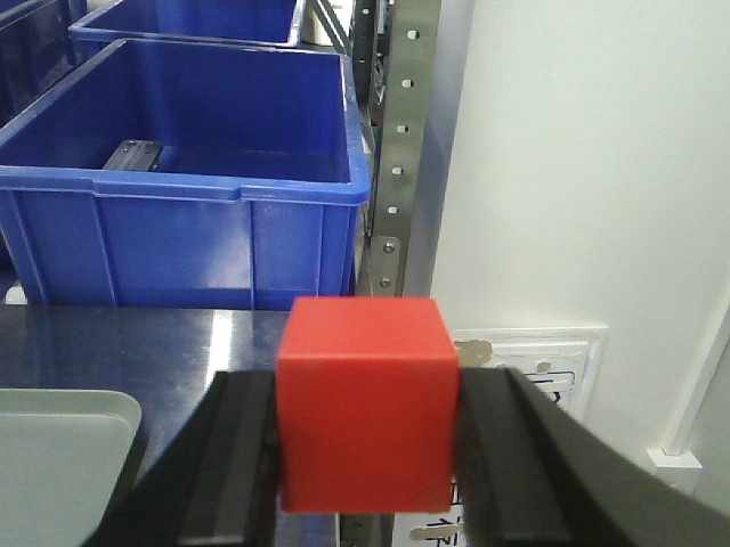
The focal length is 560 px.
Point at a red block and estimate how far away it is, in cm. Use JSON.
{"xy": [368, 373], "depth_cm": 10.4}
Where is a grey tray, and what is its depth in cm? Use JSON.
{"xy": [66, 439], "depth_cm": 39.0}
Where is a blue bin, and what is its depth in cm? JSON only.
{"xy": [242, 222], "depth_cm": 51.9}
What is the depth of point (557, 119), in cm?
73.6
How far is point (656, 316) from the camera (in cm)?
89.1
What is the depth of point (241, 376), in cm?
11.1
